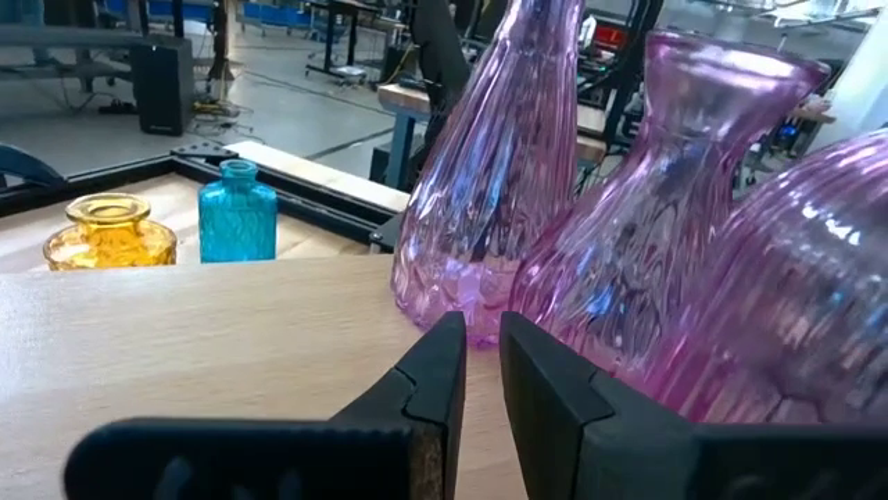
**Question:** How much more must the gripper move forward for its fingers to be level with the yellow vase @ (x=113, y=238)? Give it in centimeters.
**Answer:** 17.8

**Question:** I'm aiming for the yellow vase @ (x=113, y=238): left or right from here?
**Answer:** left

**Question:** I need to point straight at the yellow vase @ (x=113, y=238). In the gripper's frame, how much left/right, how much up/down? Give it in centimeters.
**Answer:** 22.8 left; 3.4 down

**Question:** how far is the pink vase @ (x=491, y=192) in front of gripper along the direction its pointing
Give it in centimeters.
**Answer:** 5.3

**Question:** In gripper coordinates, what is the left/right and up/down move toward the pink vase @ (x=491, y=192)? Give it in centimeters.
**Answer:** 0.5 right; 2.3 up

